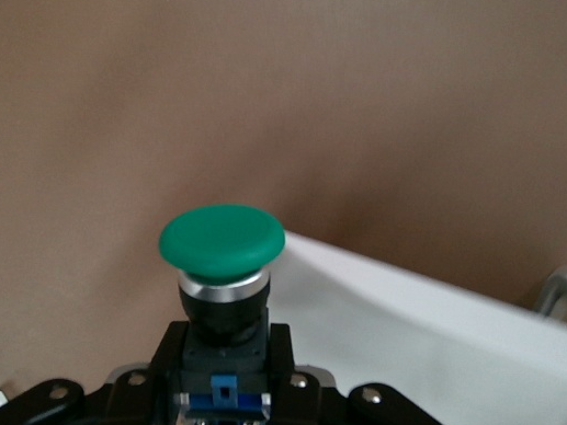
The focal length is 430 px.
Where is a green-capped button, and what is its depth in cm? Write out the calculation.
Pixel: (218, 243)
Opposite edges: (159, 244), (283, 244)
Apparent span = 283 − 159 = 124 px
Actual span ≈ 3.7 cm
Depth = focal length × actual span ÷ apparent span = 430 × 3.7 ÷ 124 = 12.8 cm
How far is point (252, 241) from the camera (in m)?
0.123
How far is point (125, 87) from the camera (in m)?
0.318
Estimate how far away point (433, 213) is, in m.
0.306
